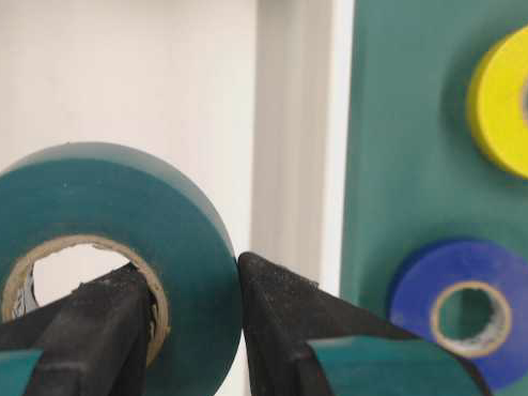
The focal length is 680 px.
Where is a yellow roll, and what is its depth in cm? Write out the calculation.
Position in the image: (505, 128)
Endpoints: (503, 40), (503, 168)
Span in the image = 168 - 40 = 128 px
True span ≈ 5.9 cm
Distance from the camera = focal length × true span / span in the image = 680 × 5.9 / 128 = 31.3 cm
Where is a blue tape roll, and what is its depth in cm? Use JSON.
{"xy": [444, 268], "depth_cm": 32.4}
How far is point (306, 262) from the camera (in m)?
0.325
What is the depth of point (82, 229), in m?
0.137
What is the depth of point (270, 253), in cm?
34.8
